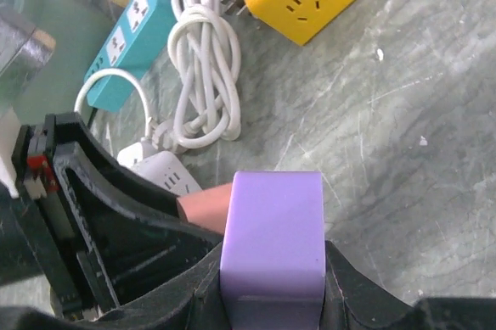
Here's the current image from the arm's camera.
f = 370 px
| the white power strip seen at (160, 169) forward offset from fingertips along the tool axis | 130 millimetres. |
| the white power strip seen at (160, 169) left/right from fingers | Left 103 millimetres. |
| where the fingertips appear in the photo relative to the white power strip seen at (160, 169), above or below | Below. |
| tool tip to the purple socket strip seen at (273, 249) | 39 millimetres. |
